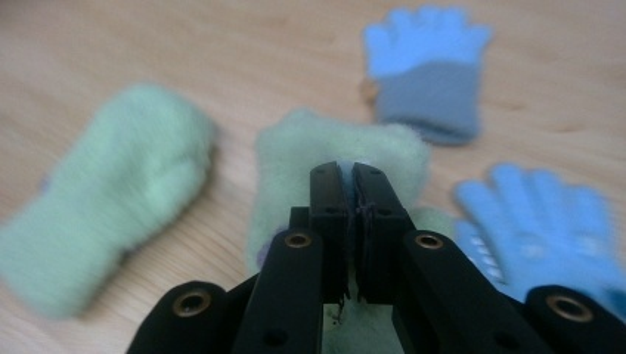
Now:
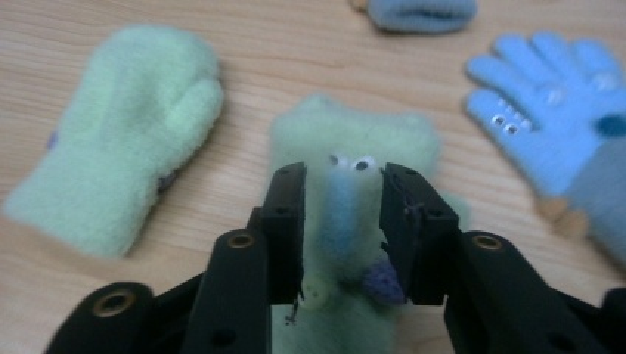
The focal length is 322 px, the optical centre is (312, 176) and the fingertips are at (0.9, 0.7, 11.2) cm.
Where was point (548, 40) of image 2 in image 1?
[546, 180]
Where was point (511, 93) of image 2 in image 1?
[490, 233]
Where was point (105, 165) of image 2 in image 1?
[77, 229]
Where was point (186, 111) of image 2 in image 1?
[165, 185]
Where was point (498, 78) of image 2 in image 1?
[483, 212]
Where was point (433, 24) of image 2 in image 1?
[433, 136]
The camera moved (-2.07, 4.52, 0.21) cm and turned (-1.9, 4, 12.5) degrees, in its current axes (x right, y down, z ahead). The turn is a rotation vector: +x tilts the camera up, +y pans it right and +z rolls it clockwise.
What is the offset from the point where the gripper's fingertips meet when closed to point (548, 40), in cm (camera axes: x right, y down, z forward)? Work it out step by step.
In image 1: (546, 180)
Lens distortion: small
With the camera's turn undone = (546, 180) rotated by (1.9, -4, -12.5) degrees = (508, 123)
Shift in y = 123 - 40 = 83 px
Pixels from centre = 123 - 176 = -53 px
Depth = (focal length × move down - pixels from centre × move ahead) / shift = (322 × 4.52 - (-53) × 0.21) / 83 = (1455.44 - (-11.13)) / 83 = 1466.57 / 83 = 17.7 cm
Right of the camera ≈ 13.1 cm
Down from the camera ≈ -7.6 cm
From the fingertips = (right, down, depth) - fingertips = (13.1, -7.6, 17.7) - (0.9, 0.7, 11.2) = (12.2, -8.3, 6.5) cm
Between the fingers? no
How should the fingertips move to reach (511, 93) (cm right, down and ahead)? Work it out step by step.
In image 1: (490, 233)
Lens distortion: small
With the camera's turn undone = (490, 233) rotated by (1.9, -4, -12.5) degrees = (468, 184)
Shift in y = 184 - 93 = 91 px
Pixels from centre = 184 - 176 = 8 px
Depth = (focal length × move down - pixels from centre × move ahead) / shift = (322 × 4.52 - 8 × 0.21) / 91 = (1455.44 - 1.68) / 91 = 1453.76 / 91 = 16.0 cm
Right of the camera = (x - centre x) × depth / focal length = (511 - 312) × 16.0 / 322 = 9.9 cm
Down from the camera = (y - centre y) × depth / focal length = (93 - 176) × 16.0 / 322 = -4.1 cm
From the fingertips = (right, down, depth) - fingertips = (9.9, -4.1, 16.0) - (0.9, 0.7, 11.2) = (9.0, -4.8, 4.8) cm
Between the fingers? no
